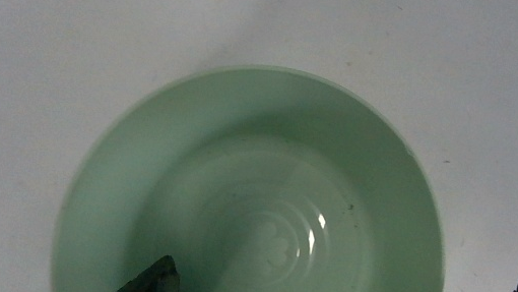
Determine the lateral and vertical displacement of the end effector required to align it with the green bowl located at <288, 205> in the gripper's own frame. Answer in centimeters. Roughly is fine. Left by 2cm and down by 2cm.
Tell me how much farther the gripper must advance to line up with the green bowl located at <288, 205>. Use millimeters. 63mm.
